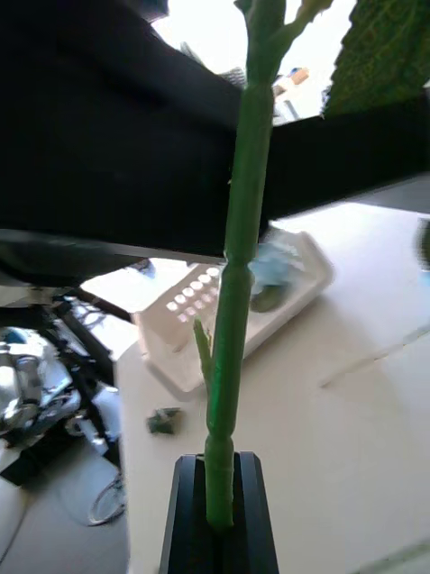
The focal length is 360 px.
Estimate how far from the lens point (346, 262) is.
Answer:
688 millimetres
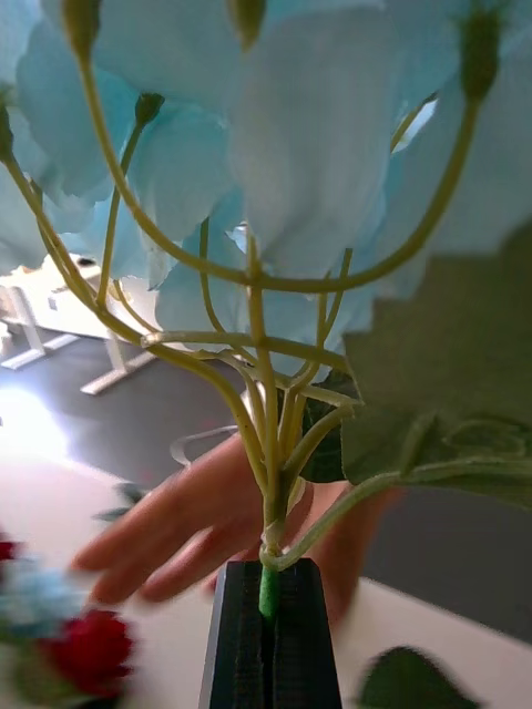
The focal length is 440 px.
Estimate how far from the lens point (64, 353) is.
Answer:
3512 millimetres
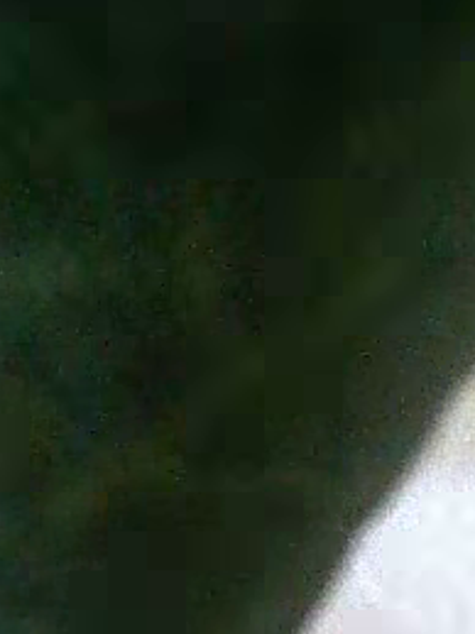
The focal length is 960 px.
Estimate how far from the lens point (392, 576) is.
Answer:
126 millimetres
